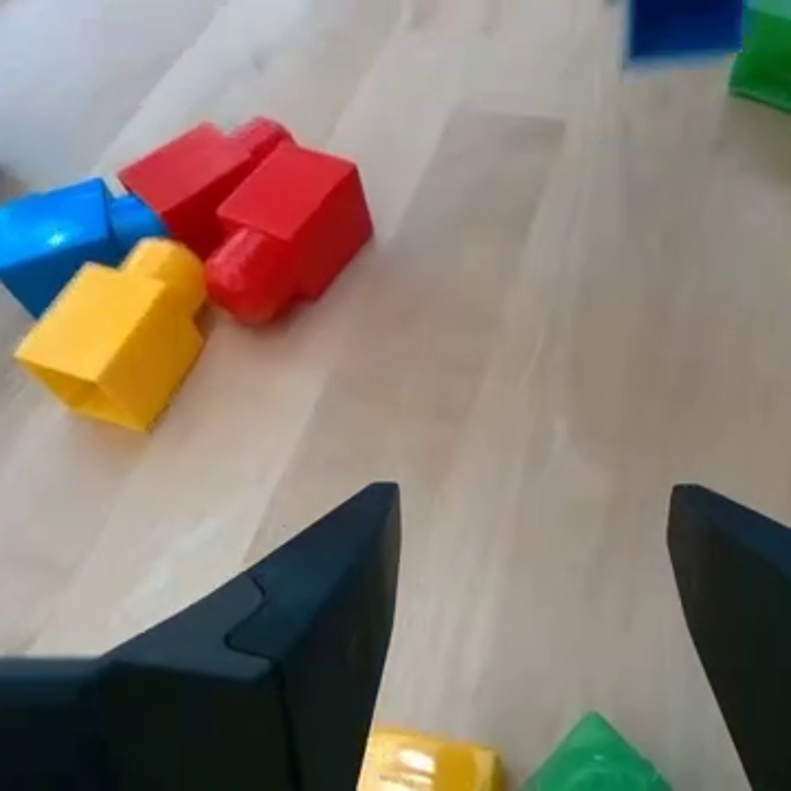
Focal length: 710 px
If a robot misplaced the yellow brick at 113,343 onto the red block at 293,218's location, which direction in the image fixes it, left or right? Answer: left
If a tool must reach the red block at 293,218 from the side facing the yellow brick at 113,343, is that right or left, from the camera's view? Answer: left
